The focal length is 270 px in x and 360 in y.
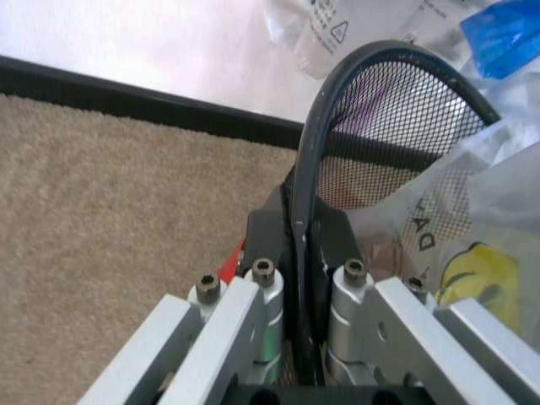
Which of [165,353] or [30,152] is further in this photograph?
[30,152]

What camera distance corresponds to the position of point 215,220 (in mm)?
410

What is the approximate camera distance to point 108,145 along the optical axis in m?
0.387

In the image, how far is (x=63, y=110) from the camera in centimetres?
38.0

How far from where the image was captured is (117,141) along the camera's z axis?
394 millimetres

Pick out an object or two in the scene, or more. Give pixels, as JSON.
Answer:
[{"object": "bag", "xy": [459, 240]}]

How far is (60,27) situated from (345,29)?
321 millimetres

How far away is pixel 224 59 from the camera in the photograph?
1.200ft

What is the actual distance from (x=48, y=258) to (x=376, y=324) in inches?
14.85

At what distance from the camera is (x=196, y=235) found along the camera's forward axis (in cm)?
39.2

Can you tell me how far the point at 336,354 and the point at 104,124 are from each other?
0.420 m

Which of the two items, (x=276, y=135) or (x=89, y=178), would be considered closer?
(x=89, y=178)

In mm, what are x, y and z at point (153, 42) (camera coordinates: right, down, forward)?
(-144, -149, 338)

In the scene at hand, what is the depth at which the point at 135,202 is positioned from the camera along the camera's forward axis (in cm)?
37.5

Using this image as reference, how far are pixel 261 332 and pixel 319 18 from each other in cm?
25.7

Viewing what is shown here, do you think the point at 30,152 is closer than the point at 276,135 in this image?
Yes

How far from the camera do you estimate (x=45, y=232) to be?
0.325 metres

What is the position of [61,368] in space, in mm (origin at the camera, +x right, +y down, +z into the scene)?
(-223, 132, 289)
